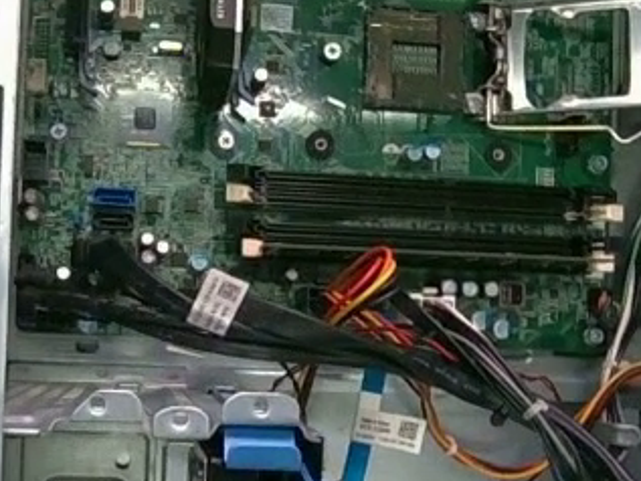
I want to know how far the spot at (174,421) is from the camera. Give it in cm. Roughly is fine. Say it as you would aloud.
seventeen centimetres
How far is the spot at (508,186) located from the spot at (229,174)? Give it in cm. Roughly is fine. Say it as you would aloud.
twelve centimetres
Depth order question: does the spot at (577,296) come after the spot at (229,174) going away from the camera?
yes
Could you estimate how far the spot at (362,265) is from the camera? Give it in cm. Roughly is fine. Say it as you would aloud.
twenty-eight centimetres
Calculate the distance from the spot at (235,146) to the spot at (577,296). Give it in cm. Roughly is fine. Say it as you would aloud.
sixteen centimetres
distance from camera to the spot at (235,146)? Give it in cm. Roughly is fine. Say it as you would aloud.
thirty-three centimetres
